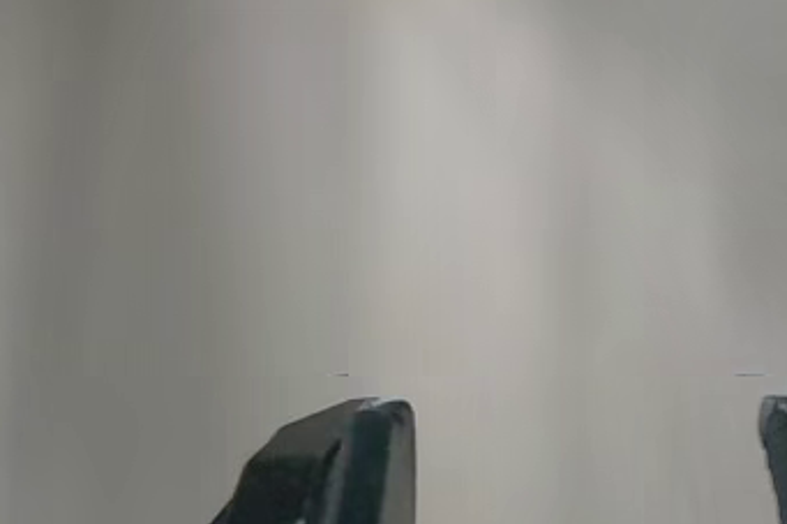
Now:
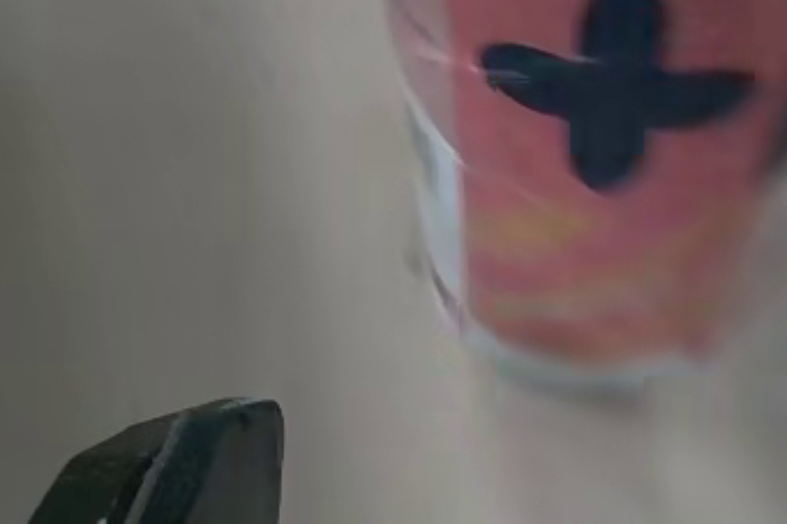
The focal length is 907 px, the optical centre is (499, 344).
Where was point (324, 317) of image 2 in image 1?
[285, 11]
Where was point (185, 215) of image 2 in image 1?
out of view
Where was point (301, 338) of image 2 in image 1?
[265, 25]
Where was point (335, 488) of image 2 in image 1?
[273, 143]
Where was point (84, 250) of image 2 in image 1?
out of view
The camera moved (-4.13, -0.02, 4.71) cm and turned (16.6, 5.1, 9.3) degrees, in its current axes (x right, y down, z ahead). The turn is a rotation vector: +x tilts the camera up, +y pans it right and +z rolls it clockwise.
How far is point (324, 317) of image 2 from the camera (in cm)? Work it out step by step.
Same point in image 1: (285, 11)
Lens distortion: small
Corrected for the turn = (285, 11) rotated by (-16.6, -5.1, -9.3) degrees = (183, 325)
Disparity in x = 183 - 324 = -141 px
Pixels from centre = 183 - 499 = -316 px
Depth = (focal length * move right - pixels from centre * move ahead) / disparity = (907 * (-4.13) - (-316) * 4.71) / (-141) = (-3745.91 - (-1488.36)) / (-141) = -2257.55 / (-141) = 16.0 cm
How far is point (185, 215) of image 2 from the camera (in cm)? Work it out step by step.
Same point in image 1: out of view, so can't triangulate
Estimated depth: about 16.6 cm
